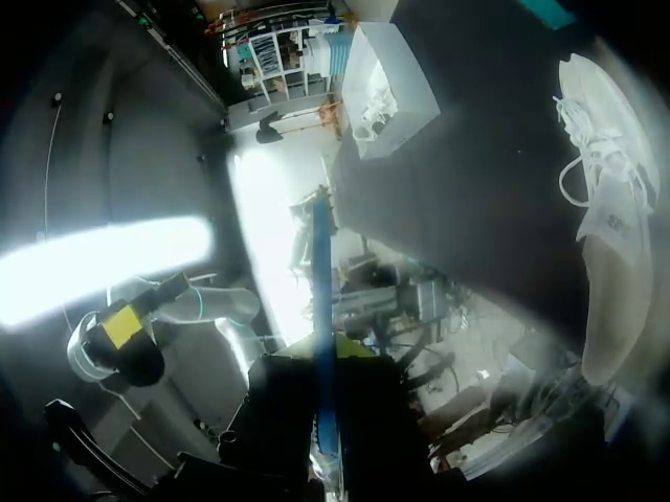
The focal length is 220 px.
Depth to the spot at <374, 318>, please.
2.42 m
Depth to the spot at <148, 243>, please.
2.24 m
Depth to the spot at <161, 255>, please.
2.52 m
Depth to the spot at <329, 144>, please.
4.36 m
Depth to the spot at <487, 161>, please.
0.27 m
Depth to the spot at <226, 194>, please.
4.26 m
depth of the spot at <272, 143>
4.28 m
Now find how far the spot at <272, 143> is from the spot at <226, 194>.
1.47 m
